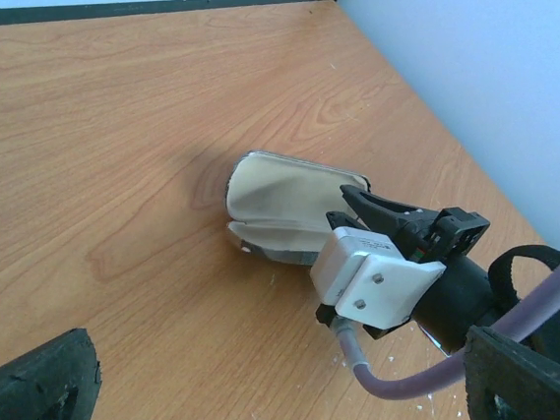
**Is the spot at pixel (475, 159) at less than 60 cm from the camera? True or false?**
False.

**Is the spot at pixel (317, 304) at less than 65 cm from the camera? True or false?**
True.

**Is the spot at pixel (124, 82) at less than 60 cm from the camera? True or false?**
True.

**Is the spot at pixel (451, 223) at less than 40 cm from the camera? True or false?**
True.

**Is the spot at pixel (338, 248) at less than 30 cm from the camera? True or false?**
True.

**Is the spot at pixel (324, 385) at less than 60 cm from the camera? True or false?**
True.

